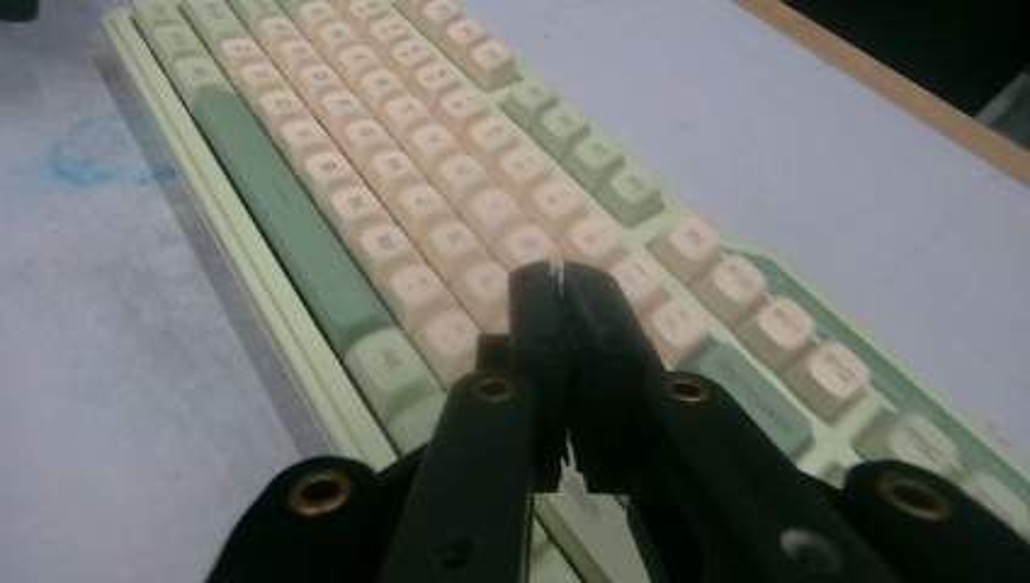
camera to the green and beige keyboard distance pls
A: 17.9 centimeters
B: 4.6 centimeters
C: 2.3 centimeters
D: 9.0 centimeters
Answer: A: 17.9 centimeters
